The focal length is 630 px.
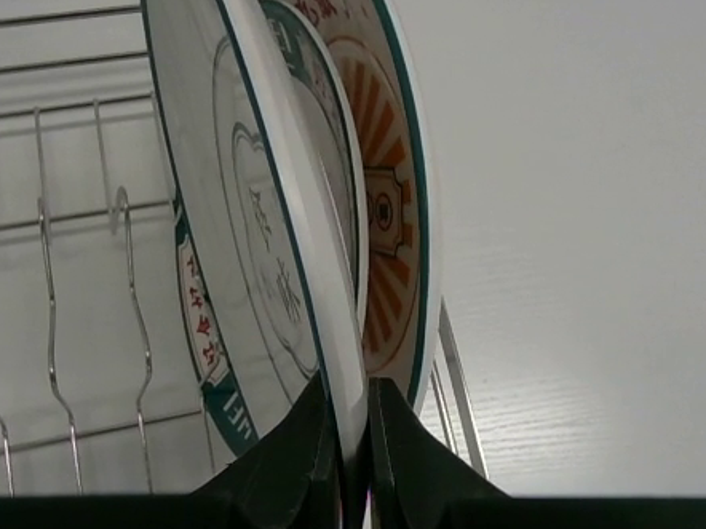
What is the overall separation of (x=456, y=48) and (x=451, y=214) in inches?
4.42

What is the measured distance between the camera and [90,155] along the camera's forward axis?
35.4 cm

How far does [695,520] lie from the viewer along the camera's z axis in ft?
0.106

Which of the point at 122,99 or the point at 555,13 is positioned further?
the point at 555,13

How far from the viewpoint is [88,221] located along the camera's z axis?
34.3cm

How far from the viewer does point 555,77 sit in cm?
40.4

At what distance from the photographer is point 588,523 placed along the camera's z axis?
0.032 m

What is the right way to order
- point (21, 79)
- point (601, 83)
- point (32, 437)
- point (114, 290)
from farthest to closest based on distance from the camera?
point (601, 83), point (21, 79), point (114, 290), point (32, 437)

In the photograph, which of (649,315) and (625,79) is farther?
(625,79)

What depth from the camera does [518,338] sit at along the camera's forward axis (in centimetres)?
35.0

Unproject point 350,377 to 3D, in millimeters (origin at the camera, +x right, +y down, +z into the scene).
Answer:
(0, 20, 107)

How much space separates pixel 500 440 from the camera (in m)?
0.332

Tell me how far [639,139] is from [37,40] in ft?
1.207

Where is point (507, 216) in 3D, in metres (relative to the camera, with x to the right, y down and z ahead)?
(0.091, -0.028, 0.372)

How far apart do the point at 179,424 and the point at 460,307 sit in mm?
163

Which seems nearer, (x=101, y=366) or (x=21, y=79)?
(x=101, y=366)

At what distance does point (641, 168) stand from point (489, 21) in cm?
13.4

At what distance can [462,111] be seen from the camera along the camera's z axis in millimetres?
389

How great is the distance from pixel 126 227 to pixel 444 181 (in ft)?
0.595

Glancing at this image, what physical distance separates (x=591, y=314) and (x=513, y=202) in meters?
0.080

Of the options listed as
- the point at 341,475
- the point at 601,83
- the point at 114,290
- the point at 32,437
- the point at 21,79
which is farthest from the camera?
the point at 601,83

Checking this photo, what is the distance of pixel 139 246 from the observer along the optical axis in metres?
0.342

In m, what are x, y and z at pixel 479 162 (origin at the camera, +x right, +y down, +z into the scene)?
(0.076, -0.061, 0.380)
